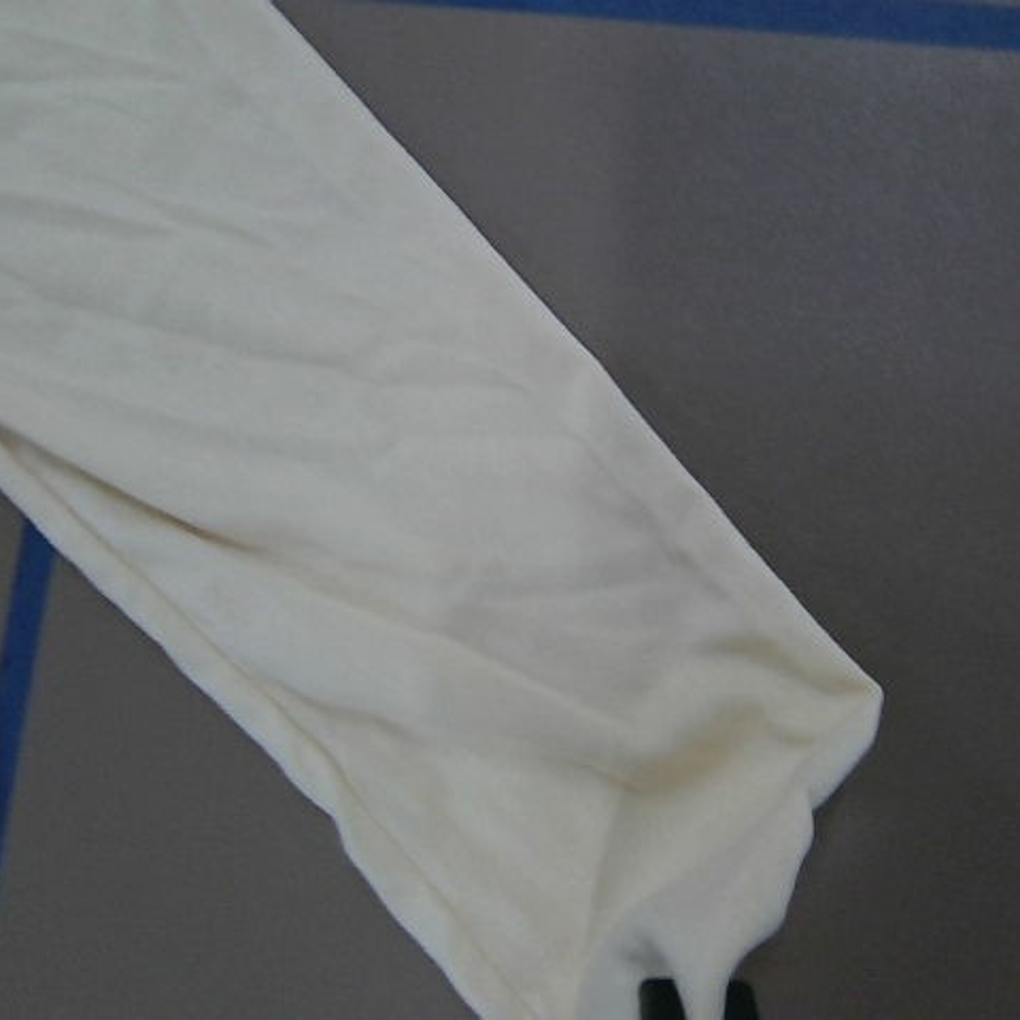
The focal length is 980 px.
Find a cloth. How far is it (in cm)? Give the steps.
Position in the image: (232, 349)
Edge pixels: (169, 653), (545, 308)
Span in the image = sqrt((545 - 169)^2 + (653 - 308)^2) = 510 px
Physical span: about 12.2 cm
Distance = focal length * physical span / span in the image = 980 * 12.2 / 510 = 23.4 cm
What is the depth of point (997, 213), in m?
0.212
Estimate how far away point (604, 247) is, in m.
0.226
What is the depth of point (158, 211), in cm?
24.4
